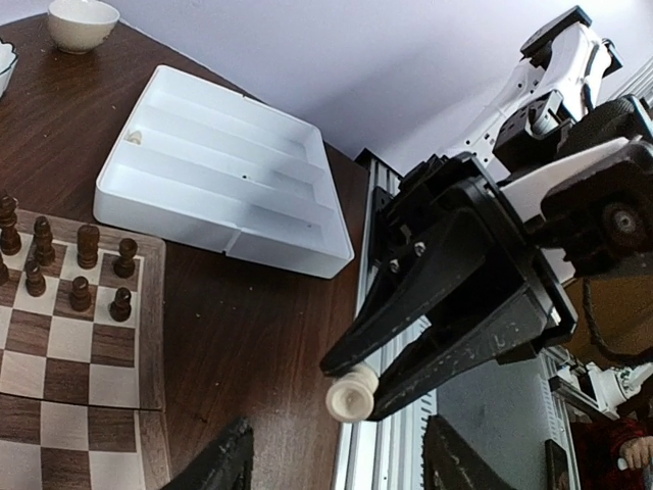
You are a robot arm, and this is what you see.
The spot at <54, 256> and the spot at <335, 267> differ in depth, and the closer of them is the spot at <54, 256>.
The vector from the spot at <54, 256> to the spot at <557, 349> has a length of 90.9 centimeters.
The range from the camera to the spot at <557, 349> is 68.3 centimeters.
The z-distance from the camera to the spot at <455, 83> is 56.7 centimeters.
